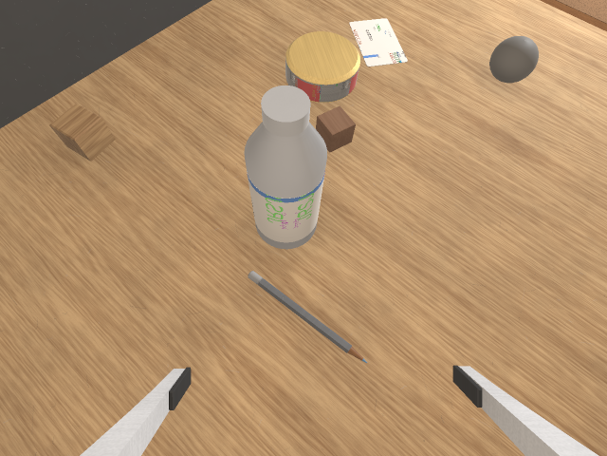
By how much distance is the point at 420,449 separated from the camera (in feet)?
0.920

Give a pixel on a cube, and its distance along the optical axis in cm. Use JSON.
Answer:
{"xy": [335, 128], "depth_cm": 38.0}

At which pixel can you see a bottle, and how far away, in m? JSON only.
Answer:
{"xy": [285, 169], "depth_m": 0.247}

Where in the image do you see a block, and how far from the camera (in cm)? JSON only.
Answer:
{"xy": [82, 131], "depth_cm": 35.8}

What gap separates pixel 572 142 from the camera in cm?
42.2

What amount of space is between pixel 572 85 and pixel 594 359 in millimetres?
336

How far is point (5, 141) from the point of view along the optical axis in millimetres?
392

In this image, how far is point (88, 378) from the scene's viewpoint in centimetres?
29.3

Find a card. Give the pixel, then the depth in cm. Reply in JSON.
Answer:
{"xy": [377, 42], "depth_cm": 48.4}

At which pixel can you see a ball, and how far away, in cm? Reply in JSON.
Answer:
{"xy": [514, 59], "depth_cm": 42.1}

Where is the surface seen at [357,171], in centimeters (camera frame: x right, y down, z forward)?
(5.6, -5.9, 39.2)

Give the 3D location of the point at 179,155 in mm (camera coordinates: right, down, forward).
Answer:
(-130, -76, 393)

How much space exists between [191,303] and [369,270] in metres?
0.161

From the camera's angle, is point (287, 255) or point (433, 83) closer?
point (287, 255)

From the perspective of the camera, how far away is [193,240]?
350 millimetres

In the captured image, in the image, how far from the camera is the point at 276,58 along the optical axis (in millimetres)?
464

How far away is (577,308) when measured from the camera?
33.5 centimetres

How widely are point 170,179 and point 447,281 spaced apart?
0.939 ft

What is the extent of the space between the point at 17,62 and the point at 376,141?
582 millimetres

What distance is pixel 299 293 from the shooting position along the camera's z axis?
331mm

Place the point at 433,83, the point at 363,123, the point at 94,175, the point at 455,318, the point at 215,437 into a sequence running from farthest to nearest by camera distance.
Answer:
the point at 433,83 > the point at 363,123 > the point at 94,175 > the point at 455,318 > the point at 215,437

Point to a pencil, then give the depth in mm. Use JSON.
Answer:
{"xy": [304, 315], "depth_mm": 315}

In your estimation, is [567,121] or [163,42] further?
[163,42]
